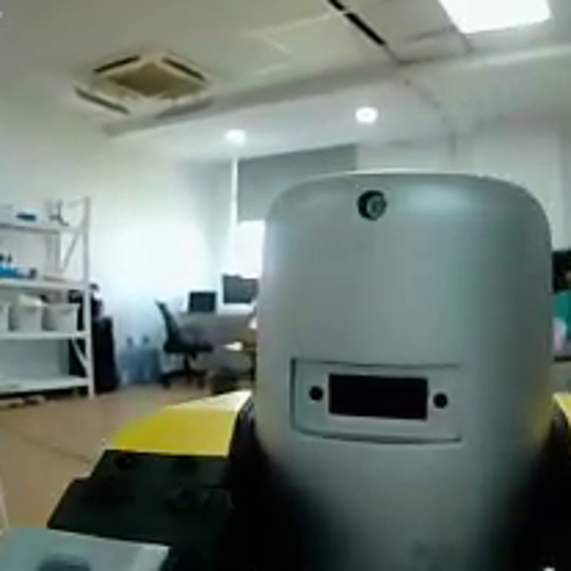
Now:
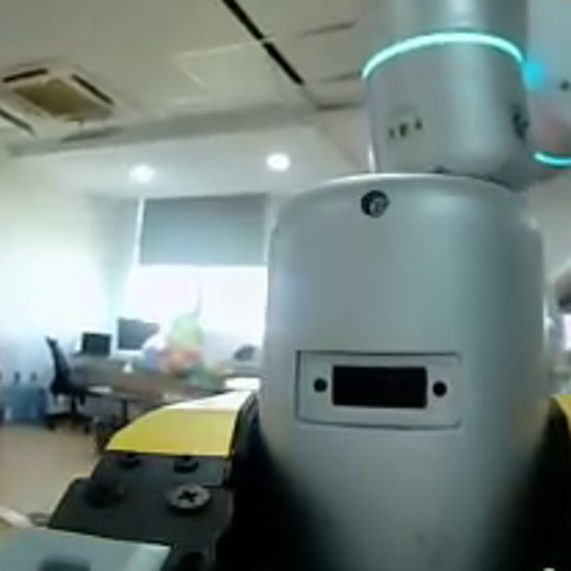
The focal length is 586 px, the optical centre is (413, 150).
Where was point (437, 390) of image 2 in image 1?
moved
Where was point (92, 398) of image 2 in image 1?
[203, 353]
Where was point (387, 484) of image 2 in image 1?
moved
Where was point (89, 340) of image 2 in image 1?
[195, 299]
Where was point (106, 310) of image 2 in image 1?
[210, 268]
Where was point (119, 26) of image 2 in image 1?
[207, 11]
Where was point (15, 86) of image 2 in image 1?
[107, 75]
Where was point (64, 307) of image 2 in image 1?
[171, 271]
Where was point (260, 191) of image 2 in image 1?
[351, 142]
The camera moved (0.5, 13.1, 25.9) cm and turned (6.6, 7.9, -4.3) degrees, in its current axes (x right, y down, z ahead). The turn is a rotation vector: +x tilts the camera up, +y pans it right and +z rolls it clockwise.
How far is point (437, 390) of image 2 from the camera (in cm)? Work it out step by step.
Same point in image 1: it moved, so can't triangulate
Estimated depth ≈ 7.7 cm
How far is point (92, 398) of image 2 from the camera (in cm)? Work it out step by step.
Same point in image 1: (203, 353)
Lens distortion: too large to triangulate
Estimated depth ≈ 435.9 cm
